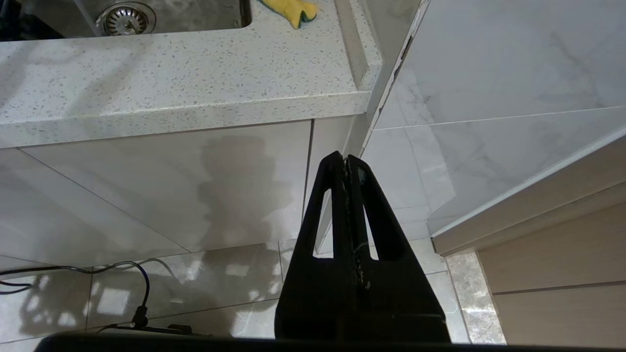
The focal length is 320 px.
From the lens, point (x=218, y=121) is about 313 mm away.
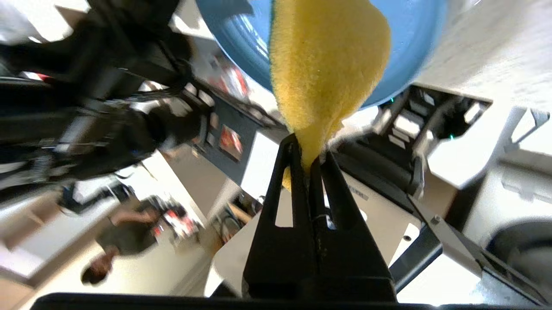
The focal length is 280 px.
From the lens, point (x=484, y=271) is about 341 mm away.
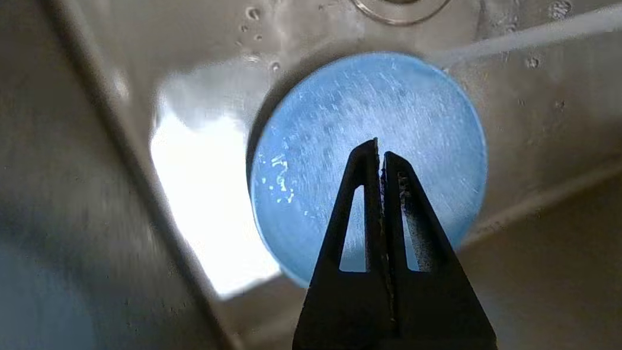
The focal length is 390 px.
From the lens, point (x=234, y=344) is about 325 mm away.
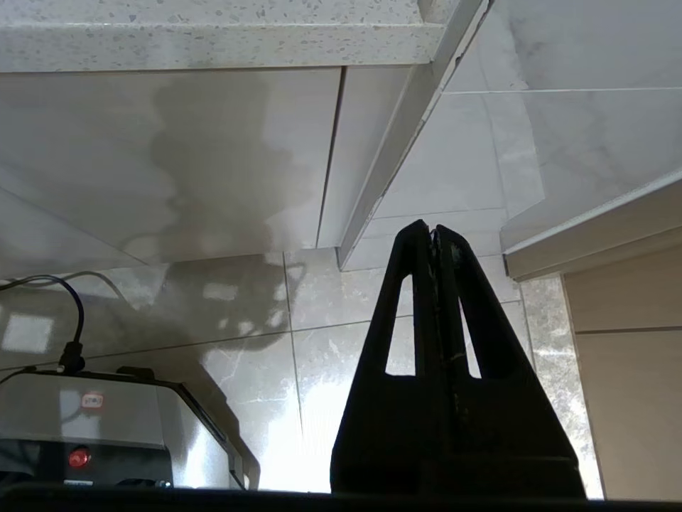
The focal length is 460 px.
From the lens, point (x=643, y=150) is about 440 mm away.
